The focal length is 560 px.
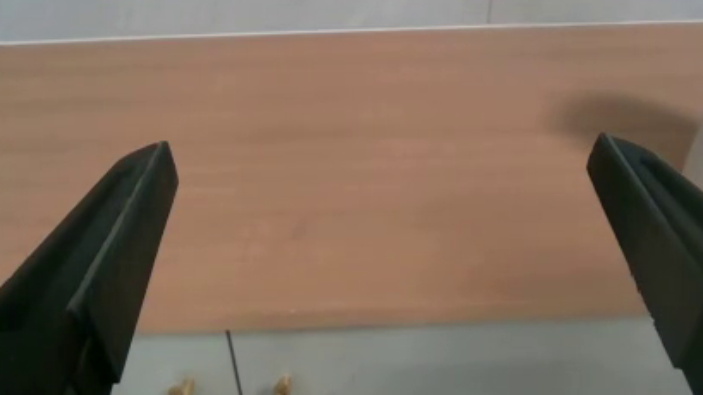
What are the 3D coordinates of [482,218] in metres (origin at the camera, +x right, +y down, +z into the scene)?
(0.108, 0.017, 0.459)

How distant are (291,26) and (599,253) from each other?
1.995 feet

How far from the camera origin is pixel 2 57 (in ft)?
2.61

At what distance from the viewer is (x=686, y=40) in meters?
0.82

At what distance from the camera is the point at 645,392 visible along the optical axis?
18.36 inches

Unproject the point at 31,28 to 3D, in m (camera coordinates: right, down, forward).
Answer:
(-0.493, -0.262, 0.837)

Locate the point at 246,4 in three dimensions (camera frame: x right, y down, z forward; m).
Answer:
(-0.160, -0.296, 0.839)

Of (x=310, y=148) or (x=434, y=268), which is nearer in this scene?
(x=434, y=268)

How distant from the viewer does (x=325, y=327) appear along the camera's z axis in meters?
0.40

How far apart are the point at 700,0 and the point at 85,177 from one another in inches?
37.01

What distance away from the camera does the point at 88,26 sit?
2.764 ft

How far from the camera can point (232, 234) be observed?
17.56 inches

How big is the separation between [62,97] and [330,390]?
0.49 meters

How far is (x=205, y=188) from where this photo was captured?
1.640 ft

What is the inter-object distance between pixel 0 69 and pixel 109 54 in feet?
0.47

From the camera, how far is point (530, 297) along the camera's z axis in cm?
38.4

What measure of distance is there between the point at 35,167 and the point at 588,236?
50.9 cm

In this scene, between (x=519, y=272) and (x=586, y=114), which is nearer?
(x=519, y=272)

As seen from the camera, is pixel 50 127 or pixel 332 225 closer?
pixel 332 225

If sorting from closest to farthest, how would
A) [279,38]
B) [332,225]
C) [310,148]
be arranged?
[332,225] < [310,148] < [279,38]

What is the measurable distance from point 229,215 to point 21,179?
8.64 inches

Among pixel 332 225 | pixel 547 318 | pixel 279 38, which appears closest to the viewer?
pixel 547 318

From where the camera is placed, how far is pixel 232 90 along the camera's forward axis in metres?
0.68
